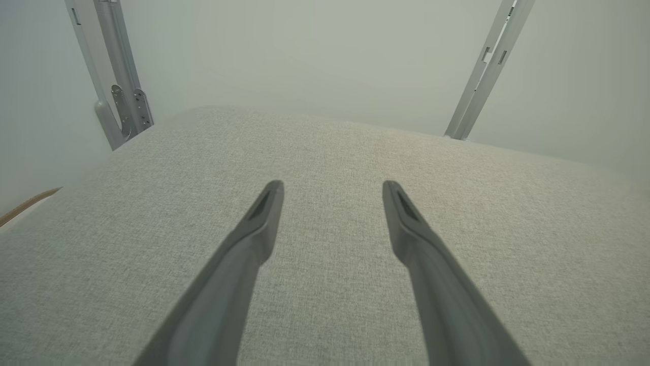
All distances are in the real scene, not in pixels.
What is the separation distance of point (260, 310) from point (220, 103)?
2.426 feet

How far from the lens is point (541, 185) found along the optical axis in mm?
342

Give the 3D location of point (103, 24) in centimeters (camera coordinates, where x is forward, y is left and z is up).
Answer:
(62.6, 59.0, 40.3)

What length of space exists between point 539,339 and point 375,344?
0.13 metres

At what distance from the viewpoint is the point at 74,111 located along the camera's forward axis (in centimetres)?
56.6

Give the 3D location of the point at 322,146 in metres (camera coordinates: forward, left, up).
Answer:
(0.351, 0.003, 0.041)

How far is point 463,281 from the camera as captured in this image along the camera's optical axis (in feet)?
0.21

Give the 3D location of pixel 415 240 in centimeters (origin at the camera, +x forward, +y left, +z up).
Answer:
(7.6, -2.8, -2.0)

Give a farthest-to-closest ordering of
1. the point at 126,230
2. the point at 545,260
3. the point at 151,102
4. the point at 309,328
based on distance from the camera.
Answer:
the point at 151,102 → the point at 545,260 → the point at 126,230 → the point at 309,328

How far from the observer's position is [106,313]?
160 millimetres

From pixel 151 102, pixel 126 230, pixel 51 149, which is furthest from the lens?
pixel 151 102

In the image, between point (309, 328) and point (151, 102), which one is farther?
point (151, 102)

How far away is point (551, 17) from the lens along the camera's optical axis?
0.58 meters

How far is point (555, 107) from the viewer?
2.293 ft

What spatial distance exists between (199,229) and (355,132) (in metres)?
0.28

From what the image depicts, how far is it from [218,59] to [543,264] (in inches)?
31.83

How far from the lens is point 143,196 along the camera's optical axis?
0.24 m

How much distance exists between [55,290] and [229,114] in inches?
12.50

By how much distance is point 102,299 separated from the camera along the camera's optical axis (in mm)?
166

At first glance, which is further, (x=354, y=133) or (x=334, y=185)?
(x=354, y=133)

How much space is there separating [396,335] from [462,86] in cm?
72.5

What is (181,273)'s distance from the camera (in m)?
0.19
